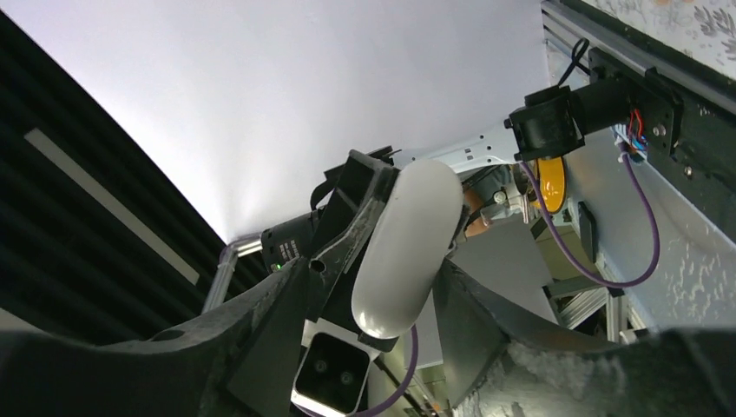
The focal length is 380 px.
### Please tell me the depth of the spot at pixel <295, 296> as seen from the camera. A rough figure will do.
The camera is 12 centimetres from the spot at pixel <295, 296>.

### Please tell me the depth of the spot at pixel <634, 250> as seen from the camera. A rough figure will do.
The camera is 65 centimetres from the spot at pixel <634, 250>.

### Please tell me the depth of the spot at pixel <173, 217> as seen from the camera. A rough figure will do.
The camera is 237 centimetres from the spot at pixel <173, 217>.

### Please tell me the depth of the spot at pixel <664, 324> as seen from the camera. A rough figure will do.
The camera is 62 centimetres from the spot at pixel <664, 324>.

